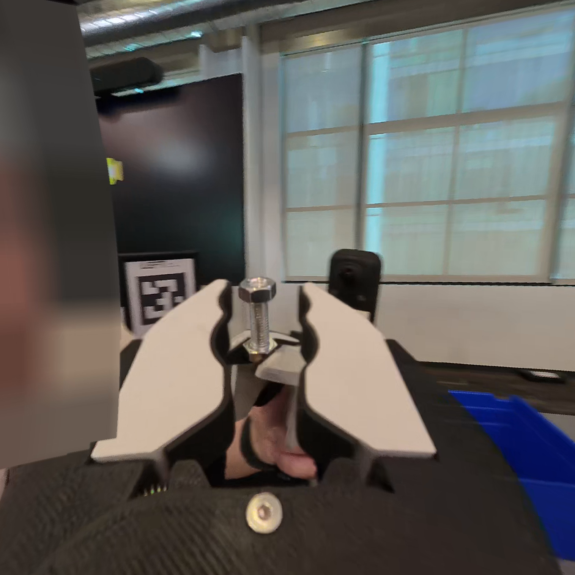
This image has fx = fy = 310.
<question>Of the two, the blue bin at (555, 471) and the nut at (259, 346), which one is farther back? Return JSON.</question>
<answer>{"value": "blue bin"}</answer>
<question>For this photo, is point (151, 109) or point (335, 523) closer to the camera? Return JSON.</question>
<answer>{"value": "point (335, 523)"}</answer>
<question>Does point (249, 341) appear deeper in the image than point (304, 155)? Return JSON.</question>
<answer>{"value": false}</answer>
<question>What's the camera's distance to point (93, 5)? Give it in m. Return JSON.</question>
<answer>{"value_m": 2.21}</answer>
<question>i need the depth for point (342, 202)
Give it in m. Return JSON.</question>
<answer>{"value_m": 2.88}</answer>
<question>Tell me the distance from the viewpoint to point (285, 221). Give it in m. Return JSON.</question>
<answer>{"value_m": 2.99}</answer>
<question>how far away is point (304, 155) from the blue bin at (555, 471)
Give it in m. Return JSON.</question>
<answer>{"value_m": 2.88}</answer>
